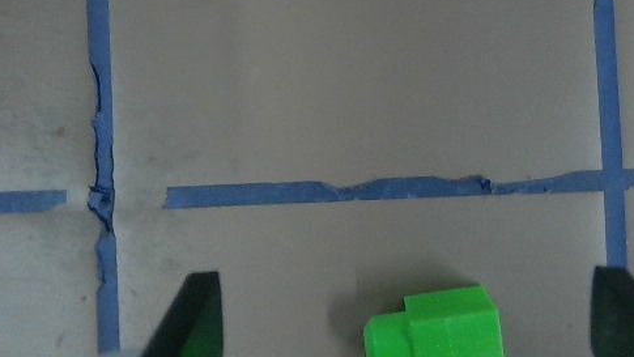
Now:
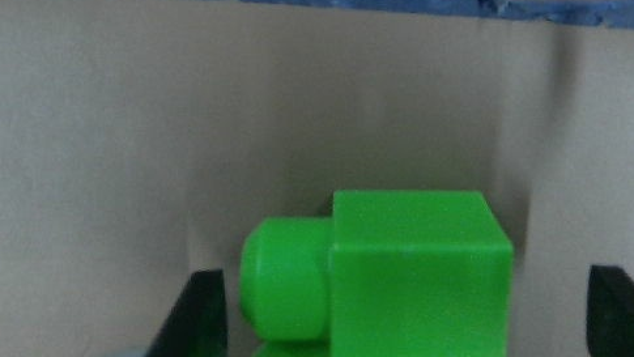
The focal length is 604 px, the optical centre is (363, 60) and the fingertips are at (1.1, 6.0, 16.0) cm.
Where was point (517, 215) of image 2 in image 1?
[506, 296]
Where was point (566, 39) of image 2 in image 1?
[529, 202]
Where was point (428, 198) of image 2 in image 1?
[459, 293]
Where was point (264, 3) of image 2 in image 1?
[372, 200]
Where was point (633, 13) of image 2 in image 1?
[563, 184]
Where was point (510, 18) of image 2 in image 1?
[499, 194]
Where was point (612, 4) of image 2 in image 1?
[551, 181]
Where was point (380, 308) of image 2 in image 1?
[442, 353]
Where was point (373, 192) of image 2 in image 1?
[430, 295]
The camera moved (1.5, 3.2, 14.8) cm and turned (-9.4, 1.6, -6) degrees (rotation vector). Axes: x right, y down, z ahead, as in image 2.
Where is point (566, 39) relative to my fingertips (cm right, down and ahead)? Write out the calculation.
Match in image 1: (529, 202)
Lens distortion: small
Without the rotation = (529, 202) rotated by (9.4, -1.6, 6) degrees = (497, 115)
Parallax in y = 115 − 39 = 76 px
Pixels from centre = 115 − 60 = 55 px
Depth = (focal length × move down − pixels from centre × move ahead) / parallax = (604 × 3.2 − 55 × 14.8) / 76 = (1932.8 − 814) / 76 = 1118.8 / 76 = 14.7 cm
Right of the camera = (x − centre x) × depth / focal length = (566 − 363) × 14.7 / 604 = 4.9 cm
Down from the camera = (y − centre y) × depth / focal length = (39 − 60) × 14.7 / 604 = -0.5 cm
From the fingertips = (right, down, depth) − fingertips = (4.9, -0.5, 14.7) − (1.1, 6.0, 16.0) = (3.8, -6.5, -1.3) cm
Would the fingertips close on that exact spot? no
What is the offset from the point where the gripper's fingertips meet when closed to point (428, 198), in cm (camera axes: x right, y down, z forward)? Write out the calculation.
Match in image 1: (459, 293)
Lens distortion: small
Without the rotation = (459, 293) rotated by (9.4, -1.6, 6) degrees = (419, 192)
Parallax in x = 419 − 428 = -9 px, too small to triangulate
Depth by eye ≈ 14.4 cm
Right of the camera = (x − centre x) × depth / focal length = (428 − 363) × 14.4 / 604 = 1.5 cm
Down from the camera = (y − centre y) × depth / focal length = (198 − 60) × 14.4 / 604 = 3.3 cm
From the fingertips = (right, down, depth) − fingertips = (1.5, 3.3, 14.4) − (1.1, 6.0, 16.0) = (0.4, -2.7, -1.6) cm
Would the fingertips close on that exact spot? no
